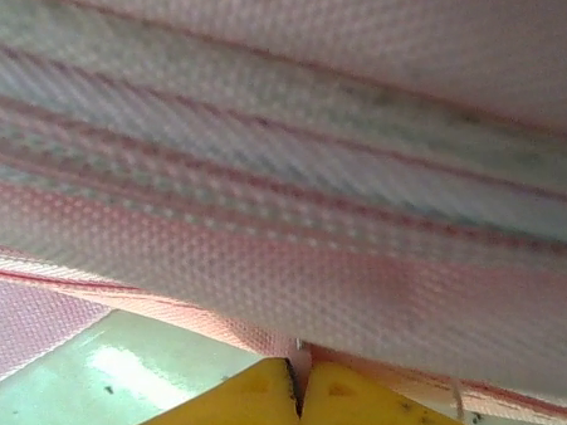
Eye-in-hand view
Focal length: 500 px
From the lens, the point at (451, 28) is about 0.057 metres away.
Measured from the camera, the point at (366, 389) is 0.079 metres away.
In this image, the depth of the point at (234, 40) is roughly 0.061 metres.
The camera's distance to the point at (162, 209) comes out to 0.063 metres.
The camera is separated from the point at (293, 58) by 0.060 metres.
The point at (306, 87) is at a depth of 0.061 metres.
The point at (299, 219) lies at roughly 0.062 metres from the camera.
